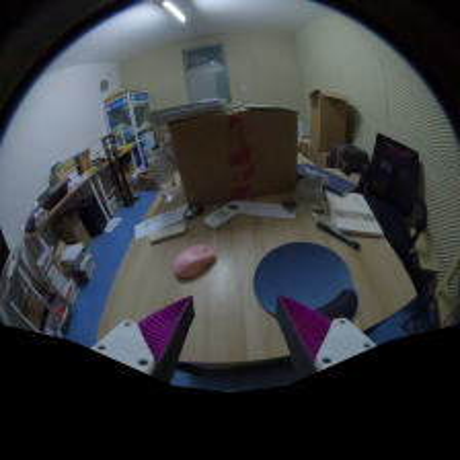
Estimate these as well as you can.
Would a robot that believes the pink mouse is further right than the notebook in this view be mistaken?
Answer: yes
After mirroring the image top-to-bottom, is the notebook on the right or left side?
Answer: right
